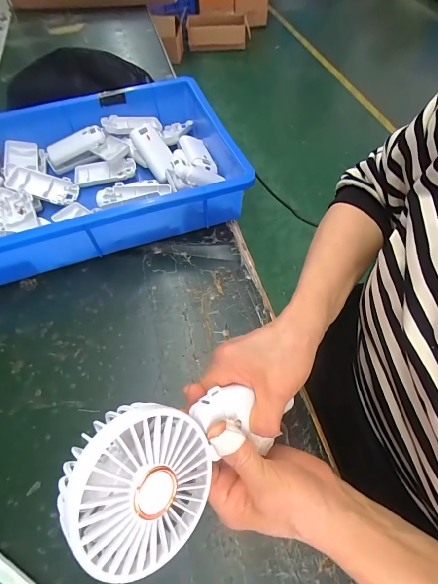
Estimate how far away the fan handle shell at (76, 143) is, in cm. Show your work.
Edges: (48, 158), (103, 132)
Physical span: about 9.9 cm
Span in pixels = sqrt((103 - 48)^2 + (158 - 132)^2) = 61 px
Focal length: about 320 px
Depth = focal length * physical span / span in pixels = 320 * 9.9 / 61 = 51.9 cm
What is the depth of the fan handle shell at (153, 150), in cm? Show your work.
Edges: (131, 130), (166, 182)
Physical span: about 9.7 cm
Span in pixels = sqrt((166 - 131)^2 + (182 - 130)^2) = 63 px
Depth = focal length * physical span / span in pixels = 320 * 9.7 / 63 = 49.3 cm
